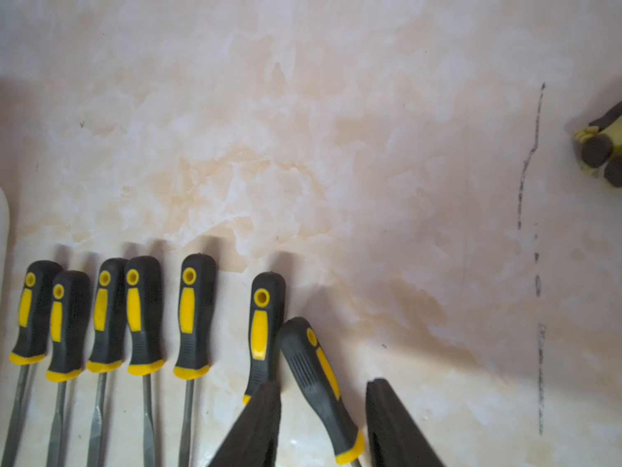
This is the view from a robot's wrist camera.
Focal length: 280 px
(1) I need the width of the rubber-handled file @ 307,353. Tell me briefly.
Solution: It measures about 1.6 centimetres.
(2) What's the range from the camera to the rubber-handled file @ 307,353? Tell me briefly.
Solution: About 12.8 centimetres from the camera.
